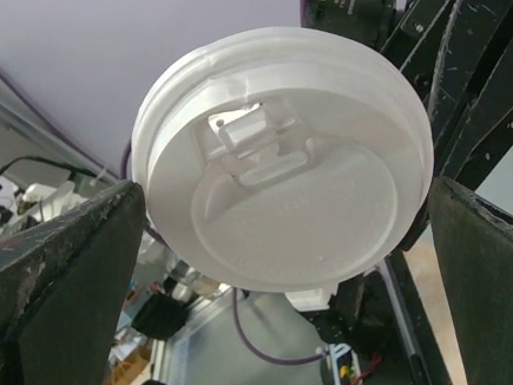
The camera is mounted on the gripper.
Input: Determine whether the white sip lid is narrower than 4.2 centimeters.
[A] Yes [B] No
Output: B
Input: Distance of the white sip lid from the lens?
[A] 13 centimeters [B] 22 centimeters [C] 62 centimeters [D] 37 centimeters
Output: A
